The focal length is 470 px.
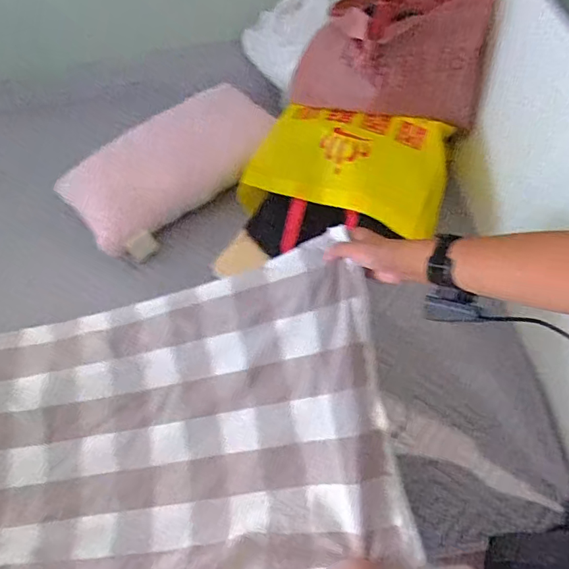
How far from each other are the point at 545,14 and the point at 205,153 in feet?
2.208

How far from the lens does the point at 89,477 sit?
73.2cm

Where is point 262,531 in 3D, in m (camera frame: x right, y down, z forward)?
(-0.030, 0.332, 0.637)

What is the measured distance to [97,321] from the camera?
0.791 meters

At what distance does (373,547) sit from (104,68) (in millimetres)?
1331

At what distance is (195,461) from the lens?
2.351 ft

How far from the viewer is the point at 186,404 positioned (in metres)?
0.728

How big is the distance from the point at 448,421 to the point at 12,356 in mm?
748

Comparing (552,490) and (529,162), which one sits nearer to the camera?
(552,490)

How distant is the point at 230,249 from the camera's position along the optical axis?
3.111 ft

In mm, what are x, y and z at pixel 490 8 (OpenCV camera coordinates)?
(330, -443, 762)

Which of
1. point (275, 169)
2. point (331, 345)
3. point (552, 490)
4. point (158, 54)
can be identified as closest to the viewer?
point (331, 345)

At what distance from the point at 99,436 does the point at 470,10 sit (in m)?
0.908

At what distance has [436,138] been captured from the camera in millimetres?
909

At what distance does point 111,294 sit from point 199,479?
0.448 m

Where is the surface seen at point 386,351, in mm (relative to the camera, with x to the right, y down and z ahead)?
(177, 116, 826)

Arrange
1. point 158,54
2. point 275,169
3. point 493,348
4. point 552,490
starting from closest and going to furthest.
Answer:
1. point 552,490
2. point 493,348
3. point 275,169
4. point 158,54

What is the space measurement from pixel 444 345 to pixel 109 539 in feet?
2.005

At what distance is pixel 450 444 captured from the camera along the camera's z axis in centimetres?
77.1

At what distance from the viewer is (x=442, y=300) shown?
1.857 ft

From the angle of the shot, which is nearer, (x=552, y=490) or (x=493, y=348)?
(x=552, y=490)

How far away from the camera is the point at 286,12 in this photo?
1047 millimetres
